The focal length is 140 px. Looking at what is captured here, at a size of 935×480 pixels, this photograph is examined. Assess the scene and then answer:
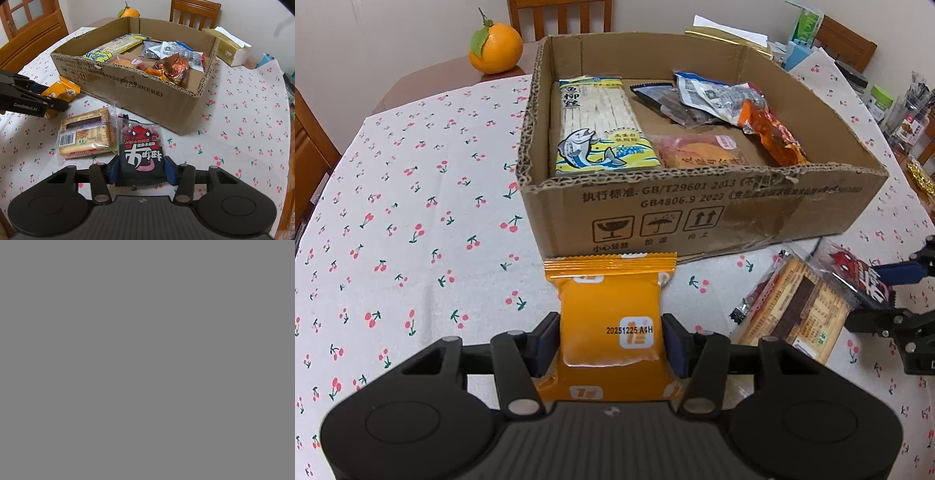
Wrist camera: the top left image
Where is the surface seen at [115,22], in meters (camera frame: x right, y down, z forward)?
(-0.069, -0.265, 0.270)

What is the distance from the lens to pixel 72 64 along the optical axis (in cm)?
17.1

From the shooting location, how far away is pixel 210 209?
45mm

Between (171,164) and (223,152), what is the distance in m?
0.11

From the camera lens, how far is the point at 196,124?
19.3cm

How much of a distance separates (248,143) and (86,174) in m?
0.23

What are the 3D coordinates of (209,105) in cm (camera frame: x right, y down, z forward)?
(11.3, -3.6, 21.2)

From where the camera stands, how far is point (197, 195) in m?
0.14

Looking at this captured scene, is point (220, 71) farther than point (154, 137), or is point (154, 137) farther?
point (220, 71)

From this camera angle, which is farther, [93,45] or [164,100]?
[93,45]

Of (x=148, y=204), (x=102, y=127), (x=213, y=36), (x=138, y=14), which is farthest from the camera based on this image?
(x=138, y=14)

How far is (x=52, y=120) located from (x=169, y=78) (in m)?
0.20

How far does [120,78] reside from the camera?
148 millimetres

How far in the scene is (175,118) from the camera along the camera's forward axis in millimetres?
156

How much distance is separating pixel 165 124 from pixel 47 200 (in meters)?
0.16

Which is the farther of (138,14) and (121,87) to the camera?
(138,14)

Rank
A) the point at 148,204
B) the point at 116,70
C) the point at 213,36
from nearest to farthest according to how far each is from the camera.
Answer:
the point at 148,204 < the point at 116,70 < the point at 213,36

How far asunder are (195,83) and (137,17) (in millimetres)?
253

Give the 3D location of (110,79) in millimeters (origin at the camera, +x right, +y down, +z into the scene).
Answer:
(-40, -58, 158)

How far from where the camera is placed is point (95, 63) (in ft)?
0.48

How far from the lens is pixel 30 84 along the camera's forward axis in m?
0.18

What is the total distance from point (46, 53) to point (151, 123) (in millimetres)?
467

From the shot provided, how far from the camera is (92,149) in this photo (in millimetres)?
152
